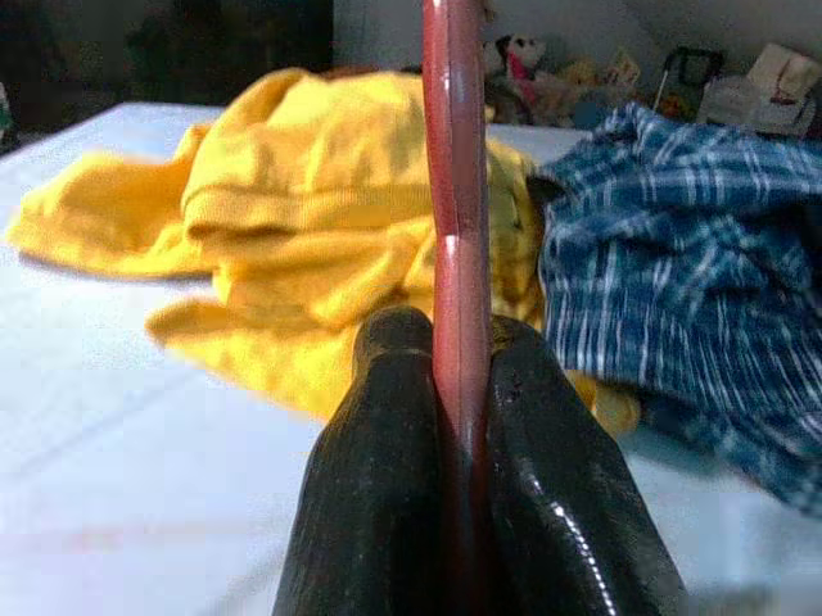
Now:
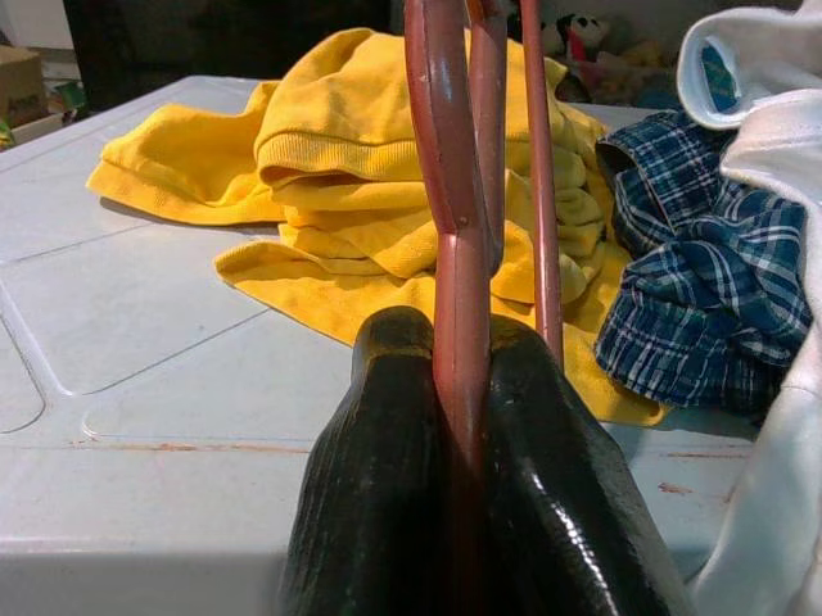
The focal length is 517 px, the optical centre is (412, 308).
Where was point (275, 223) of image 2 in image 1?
[209, 273]
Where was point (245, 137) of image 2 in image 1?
[175, 185]
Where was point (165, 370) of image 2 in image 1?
[89, 446]
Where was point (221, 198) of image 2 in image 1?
[151, 248]
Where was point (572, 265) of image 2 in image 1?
[505, 307]
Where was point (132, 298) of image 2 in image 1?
[56, 364]
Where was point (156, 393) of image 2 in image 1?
[79, 473]
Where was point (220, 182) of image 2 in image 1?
[150, 232]
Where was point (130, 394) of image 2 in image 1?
[50, 477]
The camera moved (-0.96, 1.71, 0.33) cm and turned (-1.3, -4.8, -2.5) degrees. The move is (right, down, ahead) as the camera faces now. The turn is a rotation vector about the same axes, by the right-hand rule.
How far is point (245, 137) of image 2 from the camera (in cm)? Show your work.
Same point in image 1: (175, 185)
Lens distortion: small
With the camera's turn undone = (175, 185) rotated by (1.3, 4.8, 2.5) degrees = (230, 168)
Disparity in y = 168 − 137 = 31 px
Pixels from centre = 168 − 308 = -140 px
Depth = (focal length × move down − pixels from centre × move ahead) ÷ disparity = (517 × 1.71 − (-140) × 0.33) ÷ 31 = (884.07 − (-46.2)) ÷ 31 = 930.27 ÷ 31 = 30.0 cm
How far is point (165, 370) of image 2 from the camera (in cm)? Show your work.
Same point in image 1: (89, 446)
Lens distortion: small
With the camera's turn undone = (89, 446) rotated by (1.3, 4.8, 2.5) degrees = (143, 415)
Disparity in y = 415 − 370 = 45 px
Pixels from centre = 415 − 308 = 107 px
Depth = (focal length × move down − pixels from centre × move ahead) ÷ disparity = (517 × 1.71 − 107 × 0.33) ÷ 45 = (884.07 − 35.31) ÷ 45 = 848.76 ÷ 45 = 18.9 cm
